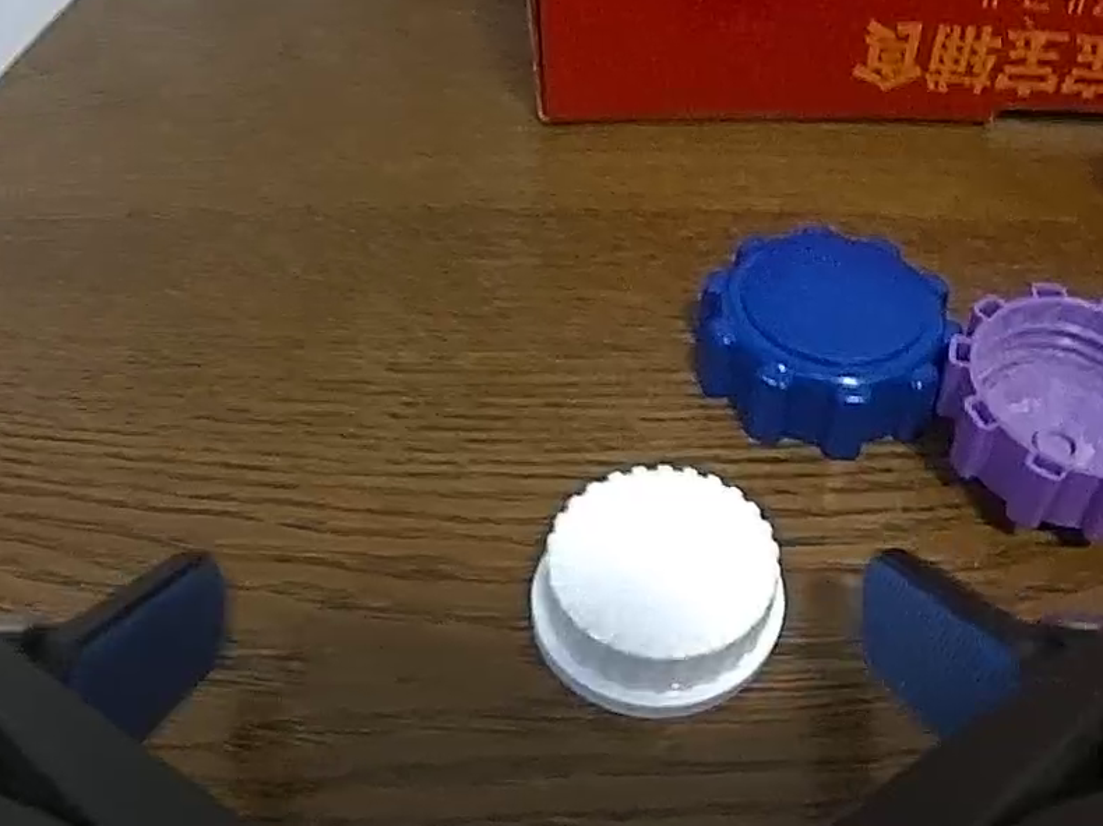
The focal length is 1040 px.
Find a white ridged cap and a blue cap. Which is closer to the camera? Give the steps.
White ridged cap: at (659, 593), depth ≈ 14.9 cm
Blue cap: at (821, 342), depth ≈ 19.0 cm
Compare the depths: 14.9 < 19.0
Closer: white ridged cap
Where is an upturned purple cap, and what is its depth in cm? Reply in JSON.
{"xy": [1072, 405], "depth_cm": 17.9}
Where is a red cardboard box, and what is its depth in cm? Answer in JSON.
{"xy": [968, 23], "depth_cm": 25.8}
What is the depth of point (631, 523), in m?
0.16
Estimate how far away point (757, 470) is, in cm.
19.0
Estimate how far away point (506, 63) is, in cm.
31.5
